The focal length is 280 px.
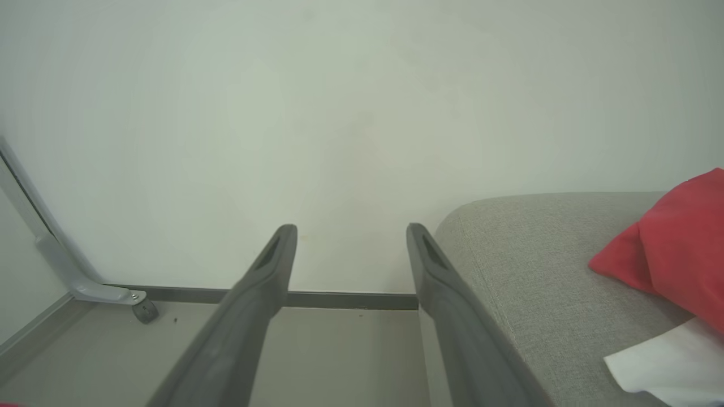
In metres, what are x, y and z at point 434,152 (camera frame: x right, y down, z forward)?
(0.117, -0.118, 0.454)

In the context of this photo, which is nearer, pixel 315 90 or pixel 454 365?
pixel 454 365

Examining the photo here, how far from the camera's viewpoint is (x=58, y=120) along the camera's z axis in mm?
489

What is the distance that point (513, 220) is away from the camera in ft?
1.124

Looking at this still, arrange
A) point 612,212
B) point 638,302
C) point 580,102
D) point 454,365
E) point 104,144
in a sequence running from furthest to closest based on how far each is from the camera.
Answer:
point 104,144, point 580,102, point 612,212, point 638,302, point 454,365

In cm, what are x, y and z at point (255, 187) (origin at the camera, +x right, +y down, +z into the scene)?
(-20.5, -7.0, 52.2)

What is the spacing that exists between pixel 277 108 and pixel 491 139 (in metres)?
0.345

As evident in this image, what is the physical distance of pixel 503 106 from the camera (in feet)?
1.335

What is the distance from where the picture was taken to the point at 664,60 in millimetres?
349

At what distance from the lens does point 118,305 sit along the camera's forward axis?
707mm

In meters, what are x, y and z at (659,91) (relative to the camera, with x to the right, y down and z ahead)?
(0.424, -0.190, 0.369)

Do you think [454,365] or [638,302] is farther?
[638,302]

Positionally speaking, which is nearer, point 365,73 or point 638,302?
point 638,302

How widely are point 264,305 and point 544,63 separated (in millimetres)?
474

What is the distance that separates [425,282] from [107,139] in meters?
0.674

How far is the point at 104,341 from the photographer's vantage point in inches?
24.16

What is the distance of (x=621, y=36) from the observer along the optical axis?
34.4 cm

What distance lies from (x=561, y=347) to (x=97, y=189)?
81.5 cm

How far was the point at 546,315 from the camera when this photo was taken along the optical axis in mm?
226

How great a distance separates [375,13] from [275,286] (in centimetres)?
41.4

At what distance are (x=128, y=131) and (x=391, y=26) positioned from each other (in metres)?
0.493

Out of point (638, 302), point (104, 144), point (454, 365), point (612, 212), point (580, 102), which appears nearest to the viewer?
point (454, 365)

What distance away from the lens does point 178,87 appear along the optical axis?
0.441m
